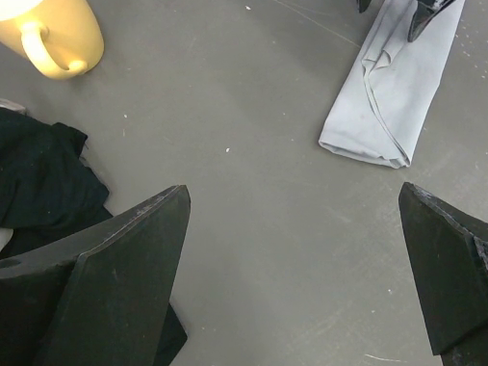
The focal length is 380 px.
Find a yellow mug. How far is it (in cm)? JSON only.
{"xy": [33, 8], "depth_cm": 28.0}
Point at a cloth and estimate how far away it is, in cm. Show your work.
Position in the image: (377, 114)
Edges: (357, 58), (437, 87)
Span in pixels = sqrt((437 - 357)^2 + (87 - 58)^2) = 85 px
Real span: about 8.2 cm
Distance = focal length * real span / span in pixels = 380 * 8.2 / 85 = 36.7 cm
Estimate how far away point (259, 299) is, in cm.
30.5
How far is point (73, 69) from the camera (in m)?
0.338
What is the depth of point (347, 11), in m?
0.396
